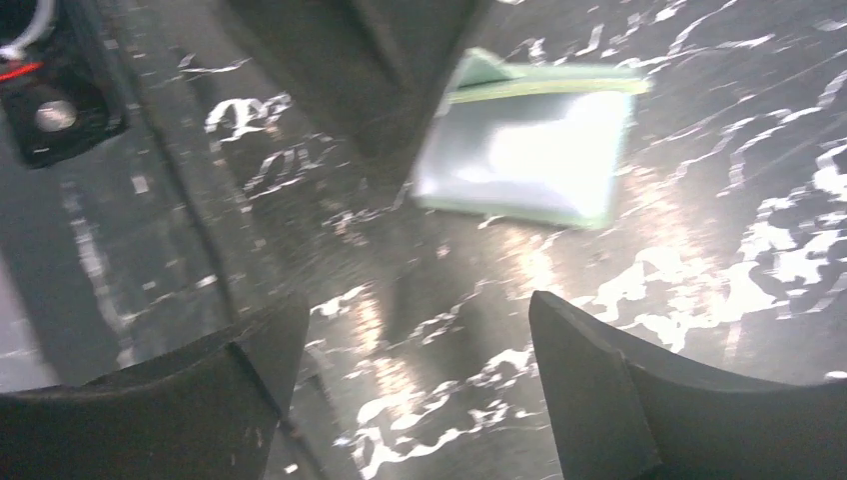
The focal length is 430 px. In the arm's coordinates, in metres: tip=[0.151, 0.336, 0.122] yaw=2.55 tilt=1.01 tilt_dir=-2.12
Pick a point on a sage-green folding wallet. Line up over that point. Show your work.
Sage-green folding wallet: at (521, 149)
Where the gripper would land: (431, 300)
Offset right in the image ≈ 0.055 m
Offset up in the image ≈ 0.087 m
Image right, in the arm's axes = (cos(yaw), sin(yaw)) = (cos(2.55), sin(2.55)) = (-0.830, 0.558)
Image up, in the arm's axes = (-sin(yaw), cos(yaw)) = (-0.558, -0.830)
Move = offset right × image right + offset up × image up = 0.055 × (-0.830, 0.558) + 0.087 × (-0.558, -0.830) = (-0.094, -0.042) m
New position = tip + move = (0.151, 0.336) + (-0.094, -0.042) = (0.057, 0.294) m
Length of the move = √((-0.094)² + (-0.042)²) = 0.103 m
Lined up to begin with (within 0.02 m)? 0.103 ≥ 0.02, so no
